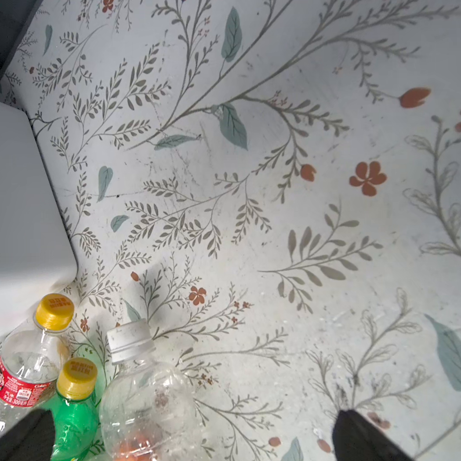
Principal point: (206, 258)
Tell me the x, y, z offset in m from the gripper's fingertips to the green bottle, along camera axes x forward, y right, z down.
0.158, -0.102, 0.071
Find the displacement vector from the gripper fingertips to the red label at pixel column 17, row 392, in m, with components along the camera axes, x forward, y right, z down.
0.170, -0.157, 0.063
